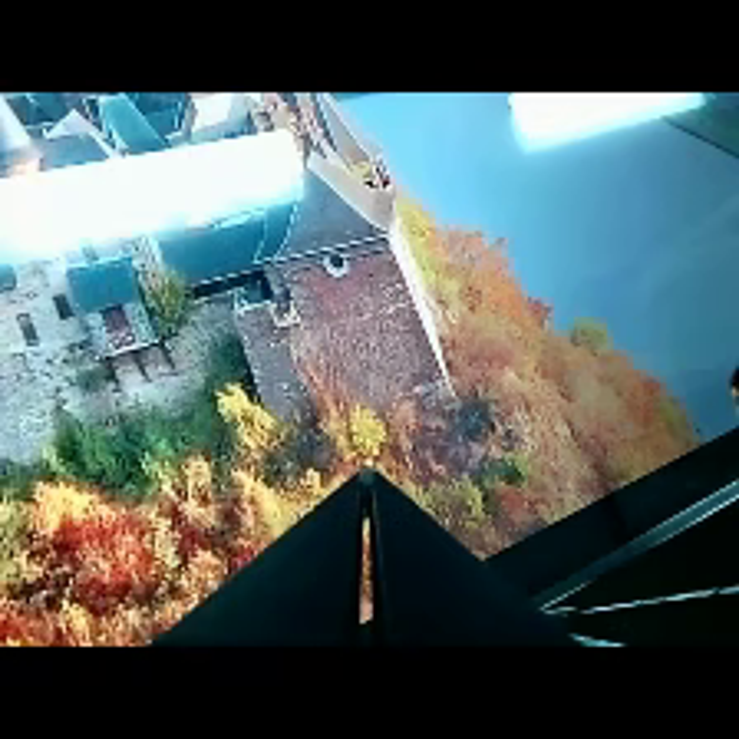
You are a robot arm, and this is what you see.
range delta the spot at pixel column 605, row 585 minus the spot at pixel column 169, row 245: 3 inches
the spot at pixel column 417, row 367 depth value: 19 inches
the spot at pixel column 163, row 559 z-depth: 16 inches
the spot at pixel column 628, row 407 to the spot at pixel column 605, row 585 straight line: 5 inches
the spot at pixel column 54, row 308 depth from viewpoint: 16 inches
the spot at pixel column 628, row 407 camera range: 21 inches
the spot at pixel column 572, row 466 distance from lens: 20 inches
